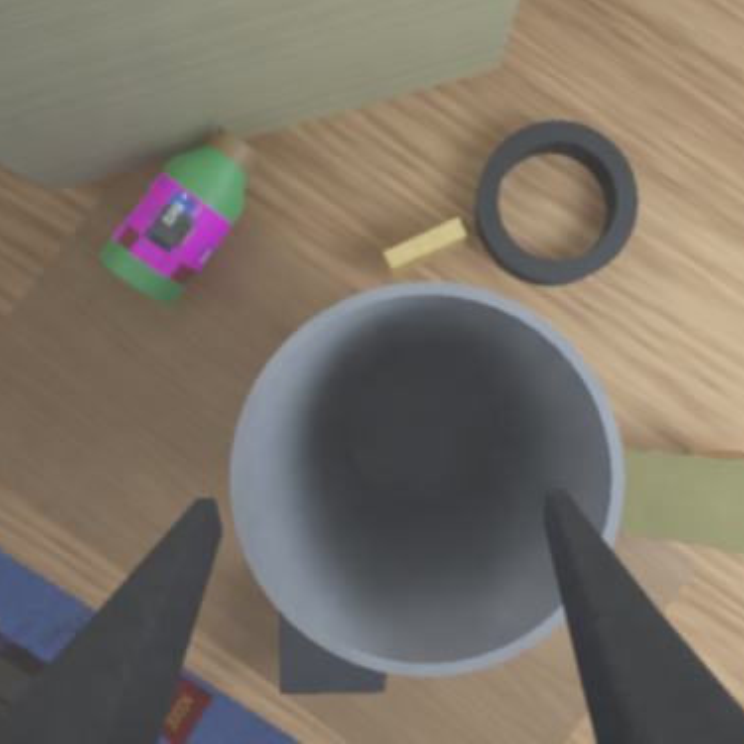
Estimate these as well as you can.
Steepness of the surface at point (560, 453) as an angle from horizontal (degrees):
88
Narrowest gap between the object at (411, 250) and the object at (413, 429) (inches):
1.6
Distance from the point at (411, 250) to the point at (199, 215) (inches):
5.0
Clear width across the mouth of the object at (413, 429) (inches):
4.7
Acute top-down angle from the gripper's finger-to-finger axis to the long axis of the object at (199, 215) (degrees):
52
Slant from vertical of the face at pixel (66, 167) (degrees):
0
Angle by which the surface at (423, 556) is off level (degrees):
87
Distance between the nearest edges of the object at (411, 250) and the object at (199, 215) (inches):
3.7
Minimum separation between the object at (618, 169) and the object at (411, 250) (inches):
0.5
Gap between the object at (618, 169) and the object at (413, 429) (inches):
2.3
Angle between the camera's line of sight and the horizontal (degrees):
86
